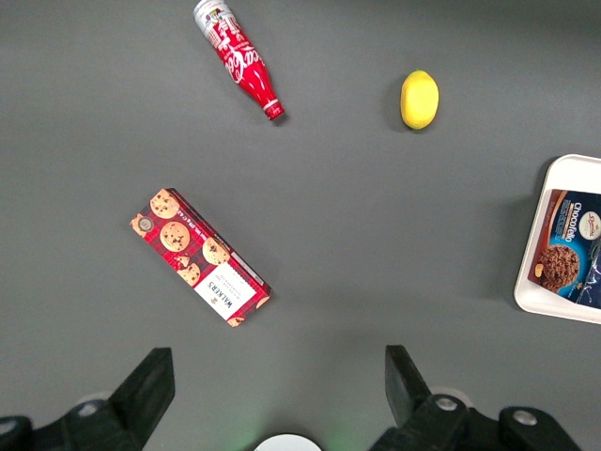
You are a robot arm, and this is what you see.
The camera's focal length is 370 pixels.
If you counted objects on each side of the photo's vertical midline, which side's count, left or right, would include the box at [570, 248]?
Right

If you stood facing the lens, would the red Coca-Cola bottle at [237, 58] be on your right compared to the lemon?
Yes

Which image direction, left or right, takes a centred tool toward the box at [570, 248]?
Right

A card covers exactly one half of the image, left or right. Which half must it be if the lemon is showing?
Left

